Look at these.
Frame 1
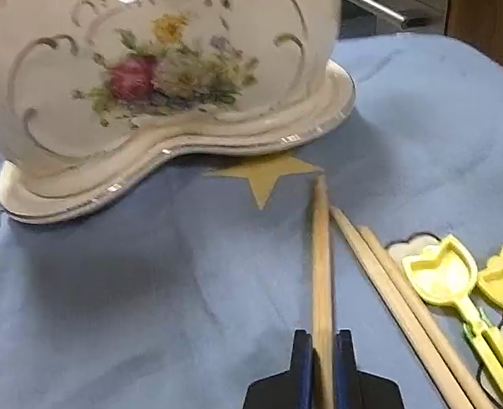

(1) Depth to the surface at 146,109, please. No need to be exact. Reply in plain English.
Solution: From where the picture was taken, the surface at 146,109 is about 166 mm away.
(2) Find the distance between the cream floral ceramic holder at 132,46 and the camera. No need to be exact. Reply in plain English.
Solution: The cream floral ceramic holder at 132,46 is at a depth of 142 mm.
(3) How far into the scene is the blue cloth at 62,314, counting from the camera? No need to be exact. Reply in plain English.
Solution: In camera coordinates, the blue cloth at 62,314 has a depth of 150 mm.
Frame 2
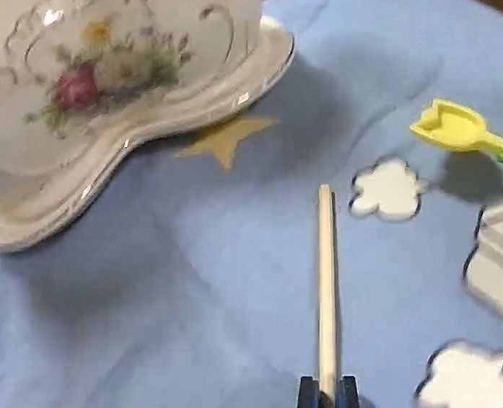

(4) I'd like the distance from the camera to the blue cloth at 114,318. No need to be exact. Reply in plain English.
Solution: From where the picture was taken, the blue cloth at 114,318 is about 161 mm away.
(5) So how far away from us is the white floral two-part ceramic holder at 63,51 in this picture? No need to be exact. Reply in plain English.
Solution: The z-distance from the camera to the white floral two-part ceramic holder at 63,51 is 151 mm.
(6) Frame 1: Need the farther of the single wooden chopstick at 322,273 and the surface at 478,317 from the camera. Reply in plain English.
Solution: Of the pair the single wooden chopstick at 322,273 and the surface at 478,317, the one farther out is the single wooden chopstick at 322,273.
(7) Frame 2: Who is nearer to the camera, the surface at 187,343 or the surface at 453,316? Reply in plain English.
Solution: Of the surface at 187,343 and the surface at 453,316, the one in front from the camera's view is the surface at 453,316.
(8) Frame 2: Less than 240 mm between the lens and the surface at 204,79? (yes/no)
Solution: Yes.
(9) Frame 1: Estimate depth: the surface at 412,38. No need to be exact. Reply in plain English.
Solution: From the lens, the surface at 412,38 is about 285 mm away.
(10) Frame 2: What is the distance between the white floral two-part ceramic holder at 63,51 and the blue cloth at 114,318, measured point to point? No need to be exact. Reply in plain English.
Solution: The distance separating the white floral two-part ceramic holder at 63,51 and the blue cloth at 114,318 is roughly 103 mm.
